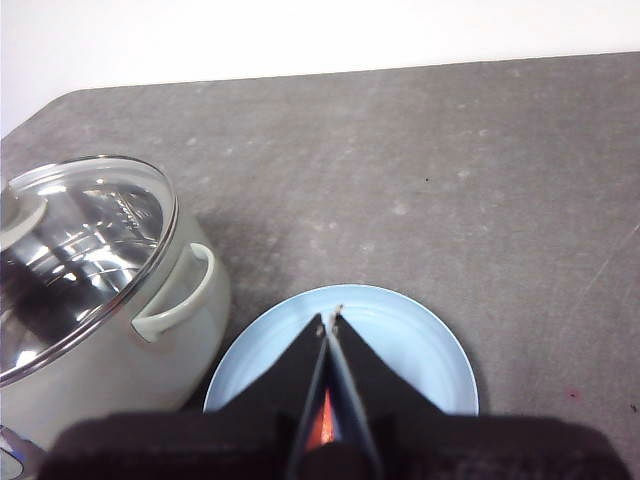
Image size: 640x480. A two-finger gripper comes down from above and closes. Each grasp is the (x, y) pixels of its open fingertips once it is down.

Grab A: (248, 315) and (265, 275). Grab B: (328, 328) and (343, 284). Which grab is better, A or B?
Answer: B

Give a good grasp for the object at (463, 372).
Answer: [[317, 336], [335, 280]]

